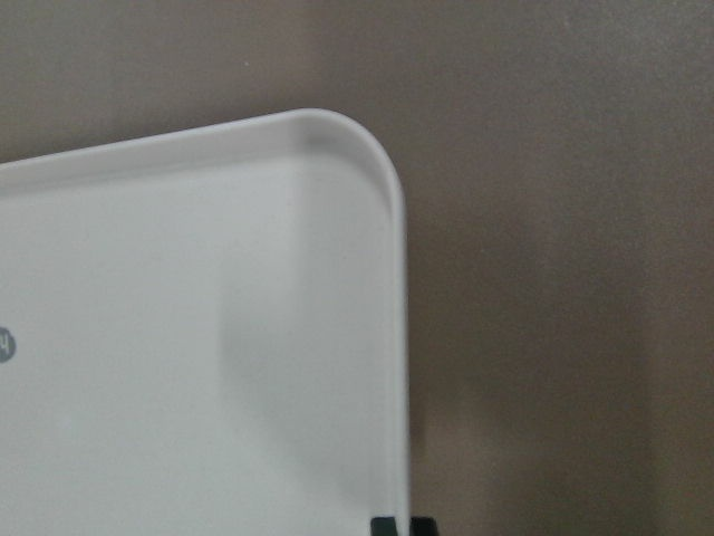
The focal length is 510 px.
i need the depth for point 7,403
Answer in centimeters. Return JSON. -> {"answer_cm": 24.3}
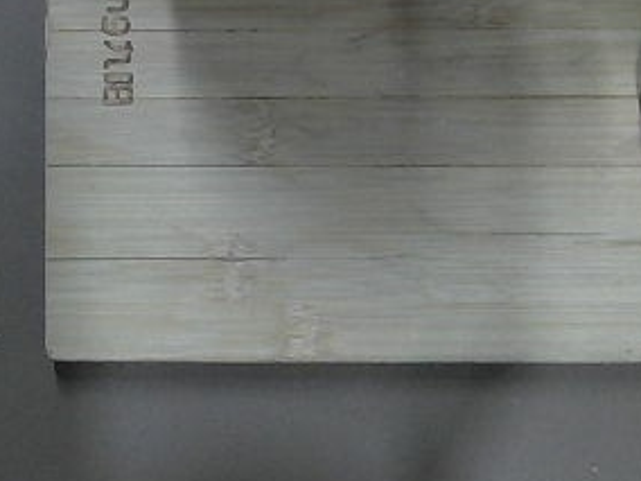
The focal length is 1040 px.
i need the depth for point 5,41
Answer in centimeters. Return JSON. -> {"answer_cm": 34.7}
